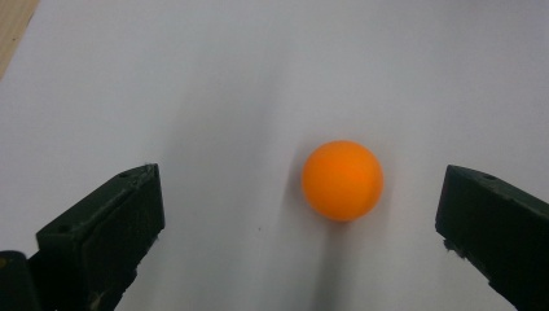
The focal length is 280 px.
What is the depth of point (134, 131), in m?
0.200
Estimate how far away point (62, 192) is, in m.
0.198
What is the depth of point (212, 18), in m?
0.214
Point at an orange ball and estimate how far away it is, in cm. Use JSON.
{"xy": [342, 176], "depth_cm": 12.8}
